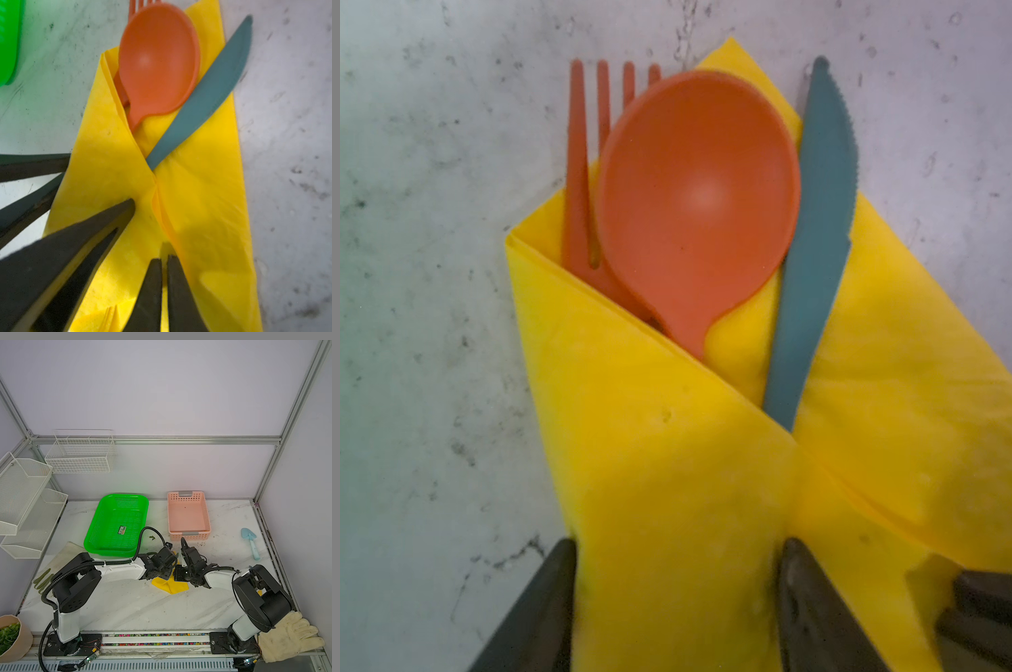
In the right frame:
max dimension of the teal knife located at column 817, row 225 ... 71 millimetres
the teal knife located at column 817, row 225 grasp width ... 13 millimetres
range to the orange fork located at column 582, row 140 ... 105 millimetres
